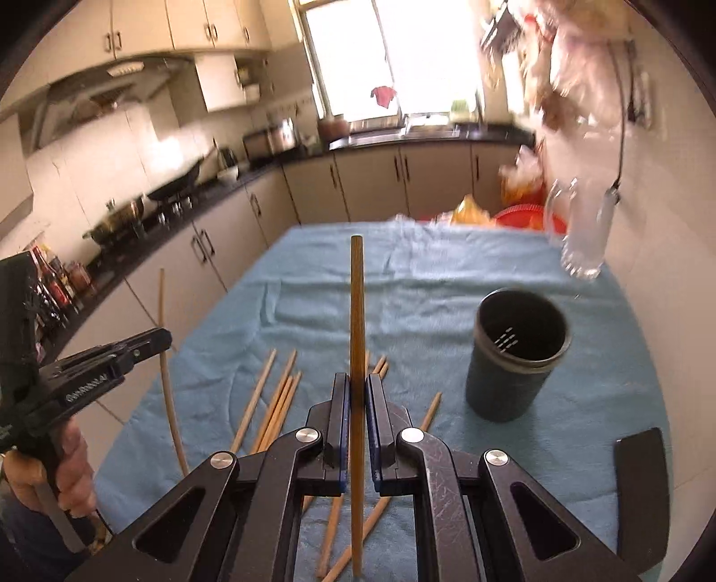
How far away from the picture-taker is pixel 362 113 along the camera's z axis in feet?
5.416

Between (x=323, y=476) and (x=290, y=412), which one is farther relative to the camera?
(x=290, y=412)

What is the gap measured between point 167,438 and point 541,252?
2.102 ft

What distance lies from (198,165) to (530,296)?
1.357 meters

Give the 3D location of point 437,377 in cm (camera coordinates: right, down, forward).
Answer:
(8.9, 7.1, 27.4)

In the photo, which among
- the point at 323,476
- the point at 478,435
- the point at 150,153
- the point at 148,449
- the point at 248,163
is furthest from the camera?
the point at 248,163

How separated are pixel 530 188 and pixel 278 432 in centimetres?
123.3

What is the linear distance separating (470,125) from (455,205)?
0.655m

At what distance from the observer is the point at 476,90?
1.192 meters

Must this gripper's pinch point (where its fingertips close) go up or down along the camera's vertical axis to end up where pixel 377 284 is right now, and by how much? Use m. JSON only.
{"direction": "up", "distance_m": 0.074}

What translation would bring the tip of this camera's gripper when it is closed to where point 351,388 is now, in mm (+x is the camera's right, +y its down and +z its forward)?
(-2, -3, -16)

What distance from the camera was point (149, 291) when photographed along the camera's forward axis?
82.3 centimetres

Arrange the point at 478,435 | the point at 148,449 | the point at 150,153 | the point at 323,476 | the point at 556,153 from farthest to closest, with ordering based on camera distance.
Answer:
1. the point at 150,153
2. the point at 556,153
3. the point at 148,449
4. the point at 478,435
5. the point at 323,476

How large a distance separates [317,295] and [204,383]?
0.212 m

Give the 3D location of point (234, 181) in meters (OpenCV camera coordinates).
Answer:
(-0.653, -0.709, 1.298)

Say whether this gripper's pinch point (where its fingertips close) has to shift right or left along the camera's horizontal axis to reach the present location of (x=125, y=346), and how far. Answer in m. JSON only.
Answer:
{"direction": "left", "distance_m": 0.160}

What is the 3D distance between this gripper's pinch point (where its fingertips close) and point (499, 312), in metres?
0.154

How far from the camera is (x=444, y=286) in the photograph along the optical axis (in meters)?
0.377

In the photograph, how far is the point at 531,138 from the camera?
93.0 centimetres

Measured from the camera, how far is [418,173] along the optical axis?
4.188ft

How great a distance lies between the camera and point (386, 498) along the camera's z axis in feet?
0.612

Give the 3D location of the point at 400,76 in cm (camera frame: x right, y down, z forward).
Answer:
(32.3, -159.2, 135.5)

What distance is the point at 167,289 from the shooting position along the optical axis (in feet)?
2.964

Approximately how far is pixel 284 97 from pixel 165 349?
7.222 feet

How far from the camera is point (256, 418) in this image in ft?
0.895

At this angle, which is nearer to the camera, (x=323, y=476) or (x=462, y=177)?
(x=323, y=476)

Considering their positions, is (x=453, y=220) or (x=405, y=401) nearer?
(x=405, y=401)
